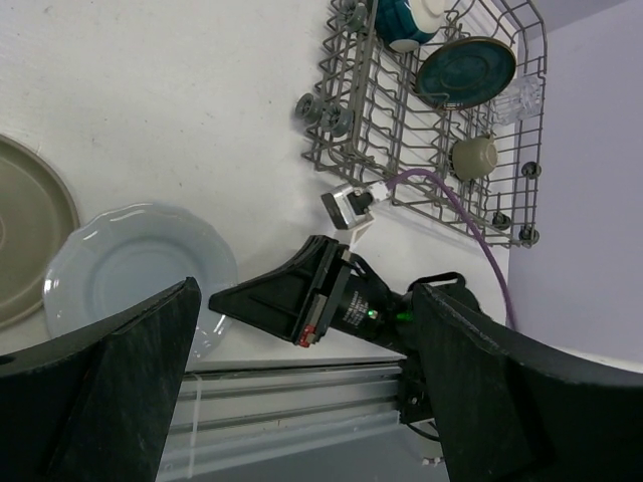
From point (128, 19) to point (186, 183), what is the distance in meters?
0.148

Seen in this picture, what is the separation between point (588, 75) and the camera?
78.5 centimetres

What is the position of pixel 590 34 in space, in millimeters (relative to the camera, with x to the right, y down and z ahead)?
(551, -427, 793)

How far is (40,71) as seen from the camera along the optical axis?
0.299 meters

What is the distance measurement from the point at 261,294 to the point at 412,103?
1.336ft

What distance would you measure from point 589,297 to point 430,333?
2.512 feet

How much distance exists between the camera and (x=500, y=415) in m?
0.077

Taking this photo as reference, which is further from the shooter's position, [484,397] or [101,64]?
[101,64]

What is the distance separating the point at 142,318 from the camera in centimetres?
10.4

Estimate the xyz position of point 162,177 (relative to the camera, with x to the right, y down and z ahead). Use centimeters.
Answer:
(-14.4, -6.0, 35.7)

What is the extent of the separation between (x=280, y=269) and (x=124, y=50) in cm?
23.5

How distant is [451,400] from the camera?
0.106 m

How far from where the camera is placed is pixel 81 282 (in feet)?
0.981

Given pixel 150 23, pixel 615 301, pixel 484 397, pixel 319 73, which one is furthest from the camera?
pixel 615 301

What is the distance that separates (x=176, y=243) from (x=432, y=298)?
28.6cm

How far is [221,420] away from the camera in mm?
387

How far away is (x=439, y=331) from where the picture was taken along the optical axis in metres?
0.117

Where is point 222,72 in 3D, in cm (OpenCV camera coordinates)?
(-9.9, -17.4, 39.7)

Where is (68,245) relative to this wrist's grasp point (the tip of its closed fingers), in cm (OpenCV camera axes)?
(-18.6, -1.6, 14.9)

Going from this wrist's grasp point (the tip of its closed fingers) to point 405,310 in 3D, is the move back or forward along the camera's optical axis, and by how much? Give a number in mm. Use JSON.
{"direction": "forward", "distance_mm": 202}

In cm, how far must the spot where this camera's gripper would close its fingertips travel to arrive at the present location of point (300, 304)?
21.4

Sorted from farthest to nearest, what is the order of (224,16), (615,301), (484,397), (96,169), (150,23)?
(615,301) > (224,16) > (150,23) > (96,169) > (484,397)

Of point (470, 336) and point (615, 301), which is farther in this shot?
point (615, 301)

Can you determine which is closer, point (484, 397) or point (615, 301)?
point (484, 397)

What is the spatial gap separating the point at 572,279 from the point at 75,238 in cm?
81.7

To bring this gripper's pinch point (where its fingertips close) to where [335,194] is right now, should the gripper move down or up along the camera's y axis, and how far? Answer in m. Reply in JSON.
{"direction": "up", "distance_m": 0.065}

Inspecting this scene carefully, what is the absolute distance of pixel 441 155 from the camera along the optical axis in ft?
2.119
